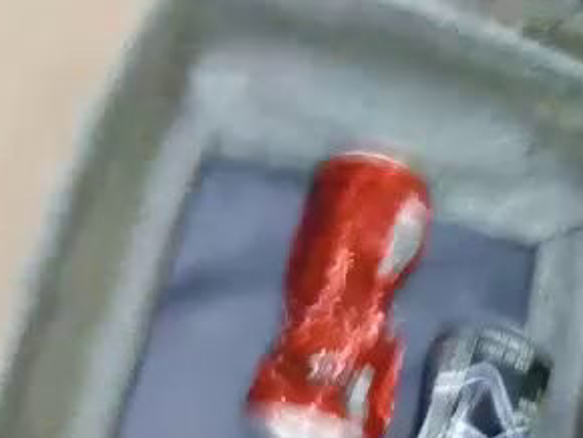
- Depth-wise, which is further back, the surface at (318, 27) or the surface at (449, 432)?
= surface at (318, 27)
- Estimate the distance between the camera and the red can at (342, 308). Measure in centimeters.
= 27.1
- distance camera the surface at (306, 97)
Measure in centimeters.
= 33.0
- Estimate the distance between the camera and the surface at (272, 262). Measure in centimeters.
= 33.1
